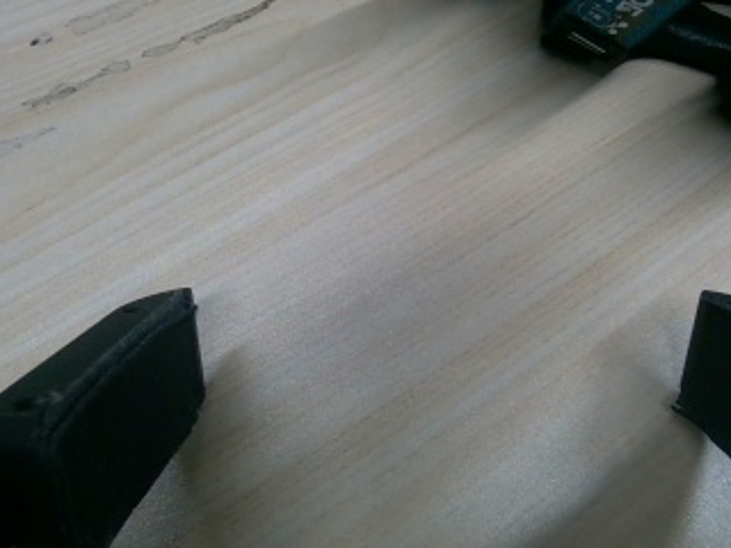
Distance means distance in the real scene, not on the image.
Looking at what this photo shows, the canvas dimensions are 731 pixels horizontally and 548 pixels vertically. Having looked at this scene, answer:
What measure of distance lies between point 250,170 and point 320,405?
2.50 inches

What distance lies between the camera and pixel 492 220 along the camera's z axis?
0.391 ft

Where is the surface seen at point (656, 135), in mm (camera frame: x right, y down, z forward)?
(78, -37, 127)

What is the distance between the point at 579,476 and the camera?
94 mm

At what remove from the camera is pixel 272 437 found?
101 millimetres

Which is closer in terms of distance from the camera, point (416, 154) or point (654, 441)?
point (654, 441)

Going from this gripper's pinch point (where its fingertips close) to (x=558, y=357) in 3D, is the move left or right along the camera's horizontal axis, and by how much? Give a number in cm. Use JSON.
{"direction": "right", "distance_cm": 2.4}

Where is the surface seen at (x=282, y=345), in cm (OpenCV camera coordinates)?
(-1.8, 1.6, 10.9)

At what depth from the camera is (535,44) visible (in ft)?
0.472

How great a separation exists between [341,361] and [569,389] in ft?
0.159

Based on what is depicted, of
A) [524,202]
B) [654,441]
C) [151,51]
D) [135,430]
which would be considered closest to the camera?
[135,430]

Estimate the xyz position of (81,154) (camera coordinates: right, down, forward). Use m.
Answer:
(-0.076, -0.032, 0.137)

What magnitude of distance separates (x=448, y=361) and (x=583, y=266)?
0.130 ft

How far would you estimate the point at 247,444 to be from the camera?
0.101 metres

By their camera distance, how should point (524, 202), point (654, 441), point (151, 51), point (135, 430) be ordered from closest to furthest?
point (135, 430) < point (654, 441) < point (524, 202) < point (151, 51)

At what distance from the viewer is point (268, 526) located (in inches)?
3.73

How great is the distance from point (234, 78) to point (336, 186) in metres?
0.049

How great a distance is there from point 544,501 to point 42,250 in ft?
0.416

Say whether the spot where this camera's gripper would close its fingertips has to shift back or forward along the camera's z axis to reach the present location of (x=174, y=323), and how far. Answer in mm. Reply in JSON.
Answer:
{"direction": "back", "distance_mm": 32}

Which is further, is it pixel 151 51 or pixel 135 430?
pixel 151 51

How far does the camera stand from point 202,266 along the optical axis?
0.389ft

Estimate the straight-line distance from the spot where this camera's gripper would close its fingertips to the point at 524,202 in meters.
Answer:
0.035

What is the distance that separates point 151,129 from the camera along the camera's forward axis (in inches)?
5.45

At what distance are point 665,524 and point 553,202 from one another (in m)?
0.073

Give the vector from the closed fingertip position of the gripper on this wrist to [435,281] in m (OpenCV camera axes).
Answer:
(-0.001, -0.006, 0.000)

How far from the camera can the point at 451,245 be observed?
117 mm

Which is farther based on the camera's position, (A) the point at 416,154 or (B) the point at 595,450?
(A) the point at 416,154
